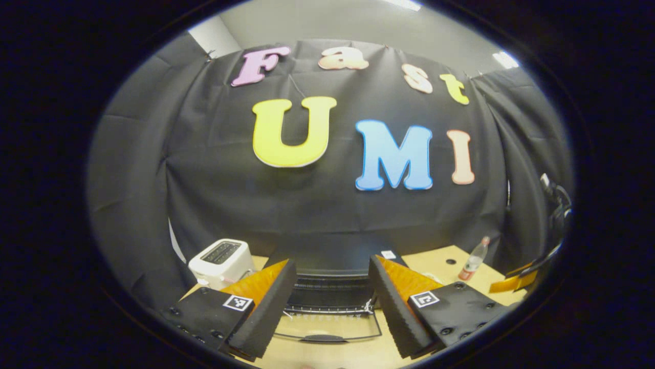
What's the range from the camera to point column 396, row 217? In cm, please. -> Around 62.4 centimetres.
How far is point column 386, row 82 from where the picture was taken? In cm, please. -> Around 56.6 centimetres.
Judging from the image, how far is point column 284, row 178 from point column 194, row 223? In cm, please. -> Around 53.6 centimetres.
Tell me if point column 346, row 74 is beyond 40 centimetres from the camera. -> Yes.
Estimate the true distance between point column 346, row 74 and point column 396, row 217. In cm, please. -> Around 74.0 centimetres.
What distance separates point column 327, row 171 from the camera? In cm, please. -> Around 60.0 centimetres.
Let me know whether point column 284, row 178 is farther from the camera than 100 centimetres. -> No.
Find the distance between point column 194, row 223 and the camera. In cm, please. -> Around 57.8 centimetres.
